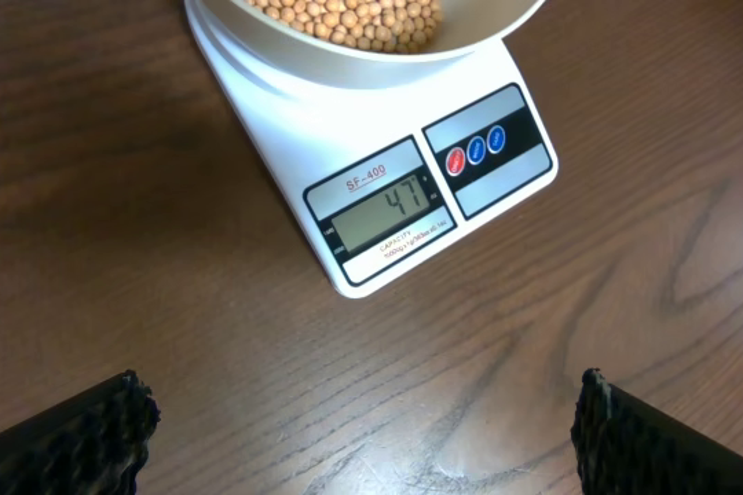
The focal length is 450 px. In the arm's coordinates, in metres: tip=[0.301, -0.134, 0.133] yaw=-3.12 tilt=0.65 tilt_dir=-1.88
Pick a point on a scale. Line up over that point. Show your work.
Scale: at (402, 162)
Going straight down, the gripper lands at: (301, 353)
Gap right in the image ≈ 0.046 m
Gap up in the image ≈ 0.098 m
Image right, in the arm's axes = (cos(yaw), sin(yaw)) = (cos(-3.12), sin(-3.12)) = (-1.000, -0.022)
Image up, in the arm's axes = (-sin(yaw), cos(yaw)) = (0.022, -1.000)
Move = gap right × image right + gap up × image up = 0.046 × (-1.000, -0.022) + 0.098 × (0.022, -1.000) = (-0.044, -0.099) m
New position = tip + move = (0.301, -0.134) + (-0.044, -0.099) = (0.257, -0.233) m
Distance to move = √((-0.044)² + (-0.099)²) = 0.108 m
Lined up to begin with (within 0.02 m)? 0.108 ≥ 0.02, so no
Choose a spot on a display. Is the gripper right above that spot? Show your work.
Display: at (399, 201)
Going straight down, the gripper lands at: (301, 353)
Gap right in the image ≈ 0.046 m
Gap up in the image ≈ 0.078 m
Image right, in the arm's axes = (cos(yaw), sin(yaw)) = (cos(-3.12), sin(-3.12)) = (-1.000, -0.022)
Image up, in the arm's axes = (-sin(yaw), cos(yaw)) = (0.022, -1.000)
Move = gap right × image right + gap up × image up = 0.046 × (-1.000, -0.022) + 0.078 × (0.022, -1.000) = (-0.044, -0.079) m
New position = tip + move = (0.301, -0.134) + (-0.044, -0.079) = (0.257, -0.213) m
Distance to move = √((-0.044)² + (-0.079)²) = 0.090 m
Lined up (within 0.02 m)? 0.090 ≥ 0.02, so no
